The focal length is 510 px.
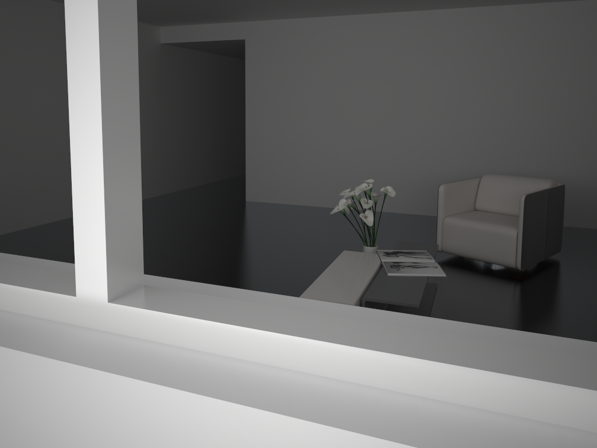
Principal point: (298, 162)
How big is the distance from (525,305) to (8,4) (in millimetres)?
5486

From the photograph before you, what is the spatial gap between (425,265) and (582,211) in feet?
11.4

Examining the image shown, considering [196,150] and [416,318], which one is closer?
[416,318]

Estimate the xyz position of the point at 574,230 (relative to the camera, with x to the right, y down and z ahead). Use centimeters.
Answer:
(303, 75, 563)

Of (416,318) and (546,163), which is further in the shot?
(546,163)

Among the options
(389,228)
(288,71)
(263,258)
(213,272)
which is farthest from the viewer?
(288,71)

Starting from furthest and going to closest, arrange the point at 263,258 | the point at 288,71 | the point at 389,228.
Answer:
the point at 288,71 > the point at 389,228 > the point at 263,258

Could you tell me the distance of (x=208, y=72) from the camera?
8864 millimetres

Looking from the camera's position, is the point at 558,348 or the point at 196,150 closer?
the point at 558,348

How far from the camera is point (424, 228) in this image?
5673 mm

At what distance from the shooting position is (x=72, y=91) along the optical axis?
99cm

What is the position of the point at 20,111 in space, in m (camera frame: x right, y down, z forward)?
(-2.95, -0.54, 5.45)

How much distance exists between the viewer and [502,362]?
2.55ft

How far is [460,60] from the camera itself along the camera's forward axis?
240 inches

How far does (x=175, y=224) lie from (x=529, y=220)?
3.66 m

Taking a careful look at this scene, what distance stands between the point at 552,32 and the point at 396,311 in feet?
13.3

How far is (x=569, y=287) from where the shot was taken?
12.6 ft

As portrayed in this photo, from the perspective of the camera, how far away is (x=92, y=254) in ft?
3.31

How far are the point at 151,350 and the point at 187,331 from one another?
0.07 metres

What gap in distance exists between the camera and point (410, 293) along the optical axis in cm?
279

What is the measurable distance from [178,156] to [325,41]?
307 cm

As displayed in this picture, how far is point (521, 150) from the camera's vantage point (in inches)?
234

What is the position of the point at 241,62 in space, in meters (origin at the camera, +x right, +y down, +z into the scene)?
(-1.10, -1.94, 9.96)
